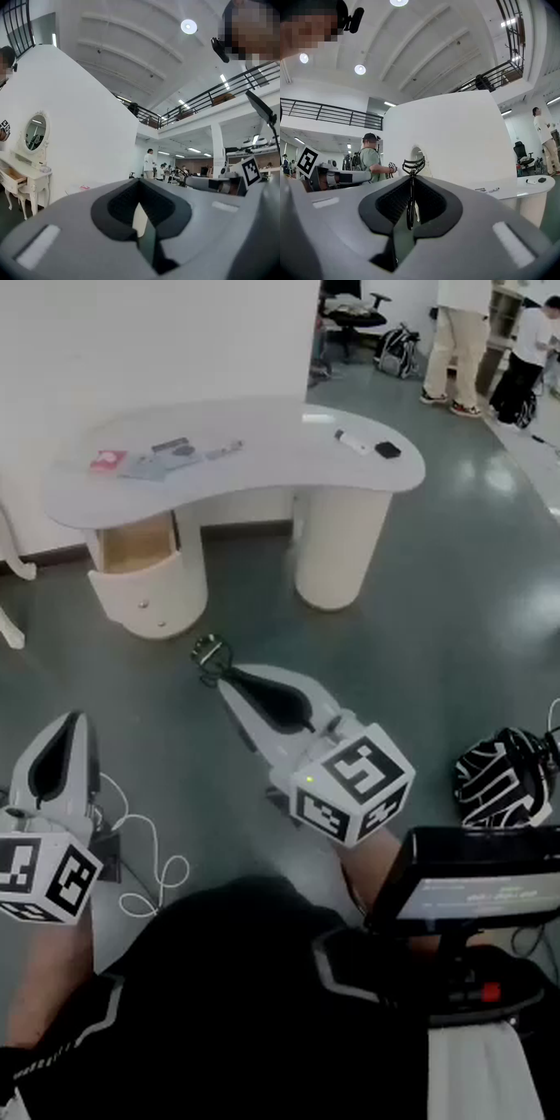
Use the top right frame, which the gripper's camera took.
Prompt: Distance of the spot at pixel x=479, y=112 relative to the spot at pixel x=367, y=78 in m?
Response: 5.62 m.

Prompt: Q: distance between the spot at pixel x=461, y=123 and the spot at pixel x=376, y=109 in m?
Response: 4.39 m.

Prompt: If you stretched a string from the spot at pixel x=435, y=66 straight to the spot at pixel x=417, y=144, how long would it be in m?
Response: 4.25 m.

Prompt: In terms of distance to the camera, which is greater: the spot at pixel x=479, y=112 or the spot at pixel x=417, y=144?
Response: The spot at pixel x=417, y=144.

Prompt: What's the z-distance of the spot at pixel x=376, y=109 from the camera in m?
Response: 4.04 m.

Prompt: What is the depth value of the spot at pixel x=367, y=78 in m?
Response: 3.57 m.

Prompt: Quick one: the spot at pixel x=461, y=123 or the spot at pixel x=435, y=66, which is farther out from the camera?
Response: The spot at pixel x=435, y=66.

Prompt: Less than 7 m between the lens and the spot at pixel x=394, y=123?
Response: Yes.

